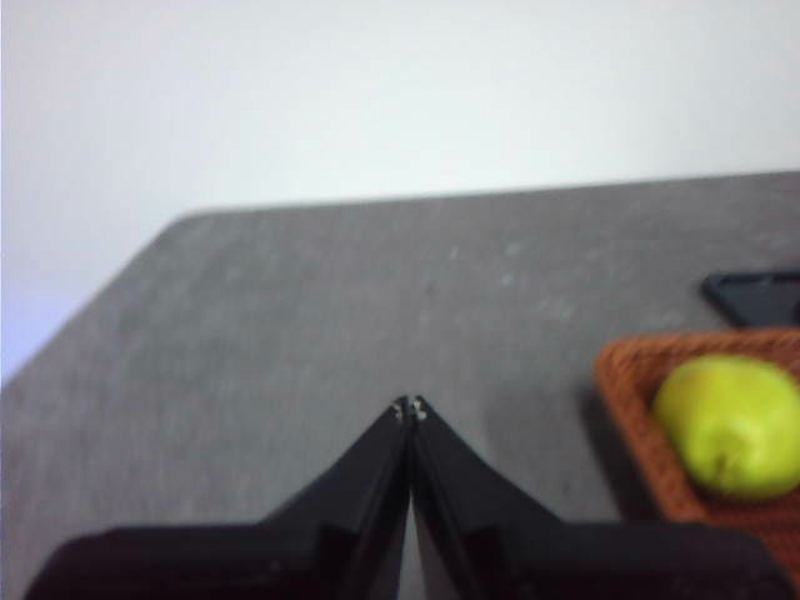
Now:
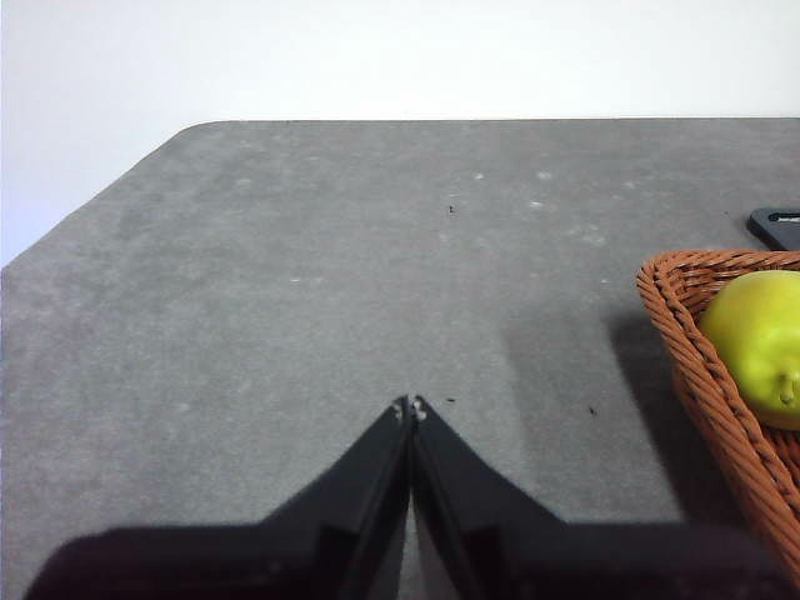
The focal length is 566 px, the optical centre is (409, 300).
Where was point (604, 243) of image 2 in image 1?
[570, 316]
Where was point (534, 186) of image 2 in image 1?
[504, 262]
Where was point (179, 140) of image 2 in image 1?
[170, 231]
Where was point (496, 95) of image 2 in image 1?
[466, 172]
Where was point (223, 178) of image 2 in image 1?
[213, 268]
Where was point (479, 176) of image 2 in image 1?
[453, 254]
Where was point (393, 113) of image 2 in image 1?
[370, 193]
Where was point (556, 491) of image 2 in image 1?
hidden
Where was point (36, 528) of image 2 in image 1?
out of view
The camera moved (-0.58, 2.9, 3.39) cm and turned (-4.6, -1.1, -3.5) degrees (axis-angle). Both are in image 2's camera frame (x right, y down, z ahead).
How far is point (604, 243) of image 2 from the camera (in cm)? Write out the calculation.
Same point in image 1: (570, 316)
Lens distortion: small
Without the rotation = (570, 316) rotated by (4.6, 1.1, 3.5) degrees = (582, 281)
Shift in y = 281 - 243 = 38 px
Pixels from centre = 281 - 300 = -19 px
Depth = (focal length × move down - pixels from centre × move ahead) / shift = (566 × 2.9 - (-19) × 3.39) / 38 = (1641.4 - (-64.41)) / 38 = 1705.81 / 38 = 44.9 cm
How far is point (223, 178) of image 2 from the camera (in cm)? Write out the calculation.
Same point in image 1: (213, 268)
Lens distortion: small
Without the rotation = (213, 268) rotated by (4.6, 1.1, 3.5) degrees = (227, 211)
Shift in y = 211 - 178 = 33 px
Pixels from centre = 211 - 300 = -89 px
Depth = (focal length × move down - pixels from centre × move ahead) / shift = (566 × 2.9 - (-89) × 3.39) / 33 = (1641.4 - (-301.71)) / 33 = 1943.11 / 33 = 58.9 cm
